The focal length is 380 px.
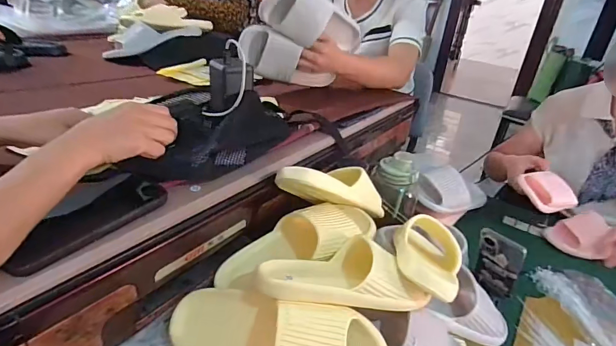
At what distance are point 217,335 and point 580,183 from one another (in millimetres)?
1057

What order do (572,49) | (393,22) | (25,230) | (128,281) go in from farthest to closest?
(572,49)
(393,22)
(128,281)
(25,230)

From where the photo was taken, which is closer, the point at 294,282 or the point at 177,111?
the point at 294,282

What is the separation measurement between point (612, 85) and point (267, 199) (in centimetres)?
98.8

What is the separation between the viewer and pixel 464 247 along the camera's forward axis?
0.672 m

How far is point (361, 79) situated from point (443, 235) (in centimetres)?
54.7

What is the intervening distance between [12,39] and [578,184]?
5.469 feet

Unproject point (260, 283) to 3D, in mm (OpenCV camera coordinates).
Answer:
(-57, 132, 451)

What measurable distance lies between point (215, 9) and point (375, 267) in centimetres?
143.3

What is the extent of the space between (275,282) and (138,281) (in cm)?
15.1

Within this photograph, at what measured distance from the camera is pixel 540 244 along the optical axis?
934 mm

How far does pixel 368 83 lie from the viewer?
3.296 feet

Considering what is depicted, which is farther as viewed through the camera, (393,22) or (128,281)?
(393,22)

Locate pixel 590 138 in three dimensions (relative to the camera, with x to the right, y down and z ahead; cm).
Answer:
(78.2, -9.6, 101.7)

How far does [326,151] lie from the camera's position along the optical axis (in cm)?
68.9

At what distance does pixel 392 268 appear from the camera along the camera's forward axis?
466mm

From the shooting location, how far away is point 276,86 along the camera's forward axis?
0.972 m

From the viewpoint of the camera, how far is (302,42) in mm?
833

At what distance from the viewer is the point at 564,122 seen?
1.065 m

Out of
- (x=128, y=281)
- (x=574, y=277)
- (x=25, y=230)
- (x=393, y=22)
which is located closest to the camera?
(x=25, y=230)

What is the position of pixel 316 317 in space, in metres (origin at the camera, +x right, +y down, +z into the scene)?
(0.009, 0.161, 0.420)

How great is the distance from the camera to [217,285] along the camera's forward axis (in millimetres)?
511

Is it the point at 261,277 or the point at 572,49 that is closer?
the point at 261,277
